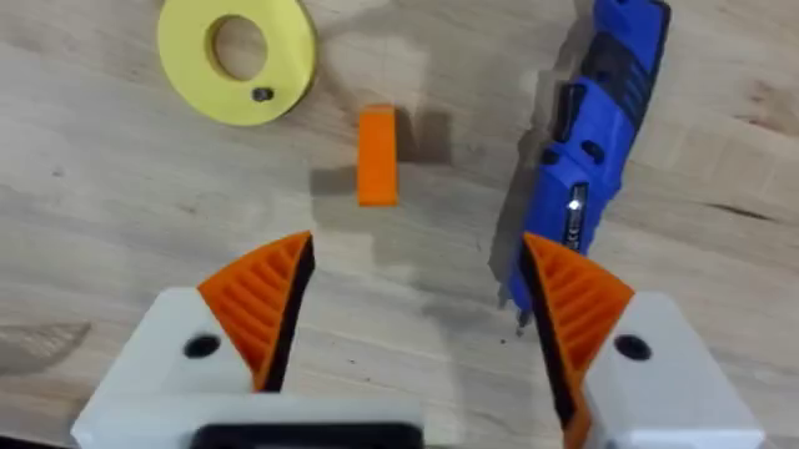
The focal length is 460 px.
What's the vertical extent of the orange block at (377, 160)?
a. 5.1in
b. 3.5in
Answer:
b.
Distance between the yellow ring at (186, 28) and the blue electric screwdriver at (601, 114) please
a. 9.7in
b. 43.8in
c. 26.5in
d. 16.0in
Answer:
a.
